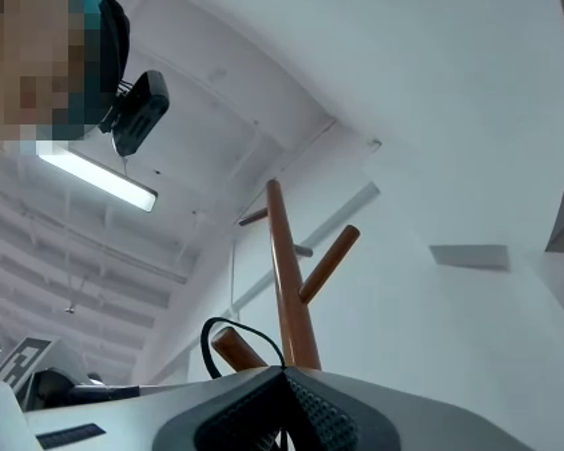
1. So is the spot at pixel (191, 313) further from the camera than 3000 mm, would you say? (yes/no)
no
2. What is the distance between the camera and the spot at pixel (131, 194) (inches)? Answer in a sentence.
Looking through the camera, the spot at pixel (131, 194) is about 58.6 in away.
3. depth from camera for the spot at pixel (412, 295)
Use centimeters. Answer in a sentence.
The estimated depth of the spot at pixel (412, 295) from the camera is 56.1 cm.
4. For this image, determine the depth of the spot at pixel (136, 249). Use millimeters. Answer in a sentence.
In camera coordinates, the spot at pixel (136, 249) has a depth of 2371 mm.
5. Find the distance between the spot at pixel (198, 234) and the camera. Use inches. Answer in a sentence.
From where the picture was taken, the spot at pixel (198, 234) is about 99.0 in away.
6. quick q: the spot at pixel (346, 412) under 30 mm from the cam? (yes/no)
no
